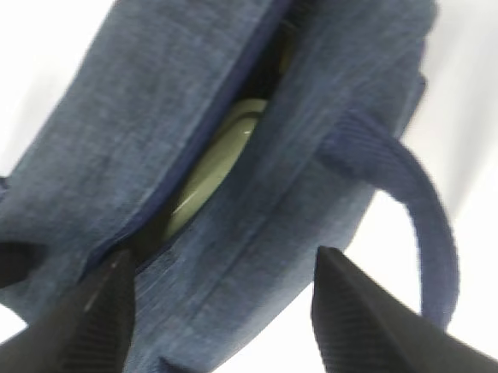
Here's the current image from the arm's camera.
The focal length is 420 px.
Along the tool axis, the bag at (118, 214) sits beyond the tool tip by 0.05 m.
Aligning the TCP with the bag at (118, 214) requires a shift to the left.
